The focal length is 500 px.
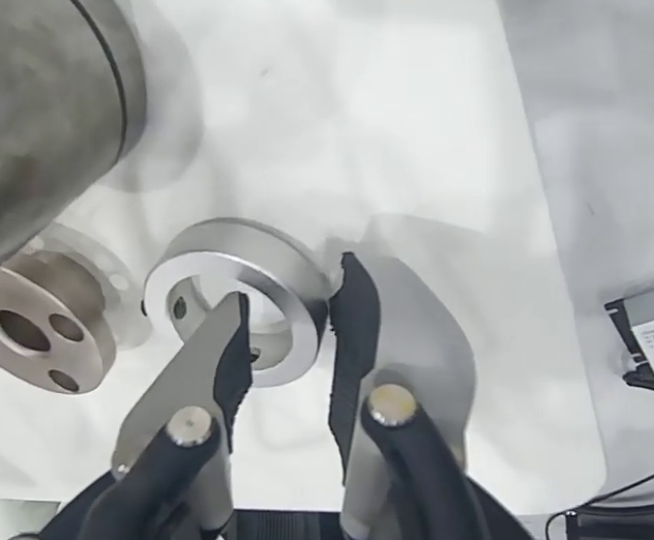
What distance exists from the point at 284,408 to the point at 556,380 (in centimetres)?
8.8

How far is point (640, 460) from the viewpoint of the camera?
945mm

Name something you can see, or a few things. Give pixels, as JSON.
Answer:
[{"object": "silver ring", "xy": [209, 277]}]

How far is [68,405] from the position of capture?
21.1 centimetres

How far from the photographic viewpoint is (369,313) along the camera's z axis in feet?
0.343

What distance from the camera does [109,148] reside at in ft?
0.333

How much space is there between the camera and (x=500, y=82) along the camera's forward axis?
89 mm

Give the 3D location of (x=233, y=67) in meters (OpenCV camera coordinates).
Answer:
(-0.020, -0.041, 0.100)

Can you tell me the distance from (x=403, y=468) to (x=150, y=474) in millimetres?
40

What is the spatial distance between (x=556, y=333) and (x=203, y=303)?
94 mm

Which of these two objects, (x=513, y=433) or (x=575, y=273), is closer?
(x=513, y=433)

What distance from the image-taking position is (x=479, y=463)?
0.159 m

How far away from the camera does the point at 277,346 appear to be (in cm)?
13.2

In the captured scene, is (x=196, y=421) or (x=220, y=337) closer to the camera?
(x=196, y=421)

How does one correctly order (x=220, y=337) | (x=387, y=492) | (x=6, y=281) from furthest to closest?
1. (x=6, y=281)
2. (x=220, y=337)
3. (x=387, y=492)

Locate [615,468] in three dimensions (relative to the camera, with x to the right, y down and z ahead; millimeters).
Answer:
(578, 399, 977)

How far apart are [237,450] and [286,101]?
14.7 centimetres

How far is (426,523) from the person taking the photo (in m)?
0.067
